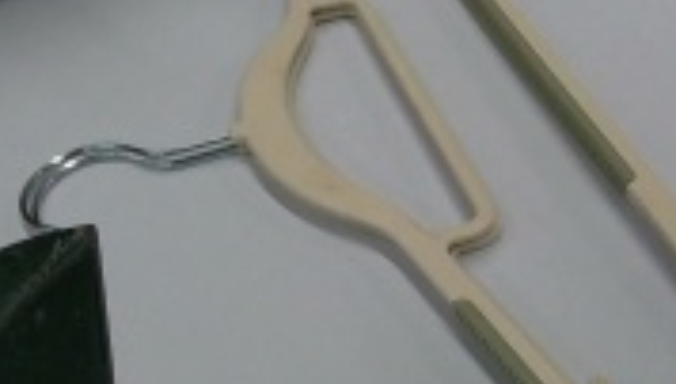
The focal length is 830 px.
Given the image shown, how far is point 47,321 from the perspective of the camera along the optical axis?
0.08m

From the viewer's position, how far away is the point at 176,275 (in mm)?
272

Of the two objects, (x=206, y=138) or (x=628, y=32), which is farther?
(x=628, y=32)

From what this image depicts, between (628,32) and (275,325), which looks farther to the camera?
(628,32)

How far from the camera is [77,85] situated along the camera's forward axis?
35.1 cm

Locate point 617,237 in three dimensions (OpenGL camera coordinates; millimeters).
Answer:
(94, -15, -271)

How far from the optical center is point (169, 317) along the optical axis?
0.853 ft

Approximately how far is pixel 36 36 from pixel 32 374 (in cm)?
32.9

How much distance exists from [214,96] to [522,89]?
0.12 m

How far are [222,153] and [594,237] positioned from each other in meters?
0.14

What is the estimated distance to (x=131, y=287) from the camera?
0.885 ft

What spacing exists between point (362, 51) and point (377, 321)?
0.474 ft

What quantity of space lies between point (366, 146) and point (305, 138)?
0.078 ft

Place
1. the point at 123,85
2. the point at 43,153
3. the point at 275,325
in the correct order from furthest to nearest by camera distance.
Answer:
the point at 123,85 > the point at 43,153 > the point at 275,325

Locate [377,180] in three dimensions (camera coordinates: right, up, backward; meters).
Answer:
(0.015, 0.004, -0.298)

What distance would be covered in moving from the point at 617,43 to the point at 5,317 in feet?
1.05

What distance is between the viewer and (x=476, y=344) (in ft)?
0.80

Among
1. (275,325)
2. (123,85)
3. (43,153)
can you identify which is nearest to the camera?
(275,325)

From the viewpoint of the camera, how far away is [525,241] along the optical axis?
0.27 metres

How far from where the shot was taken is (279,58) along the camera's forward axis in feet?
1.13

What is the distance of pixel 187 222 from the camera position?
29.0cm

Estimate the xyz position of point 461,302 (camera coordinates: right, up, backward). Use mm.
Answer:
(38, -34, -249)
